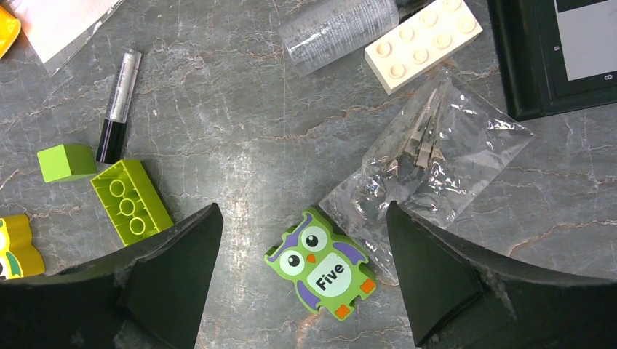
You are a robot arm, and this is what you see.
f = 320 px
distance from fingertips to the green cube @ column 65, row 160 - 20.1 centimeters.
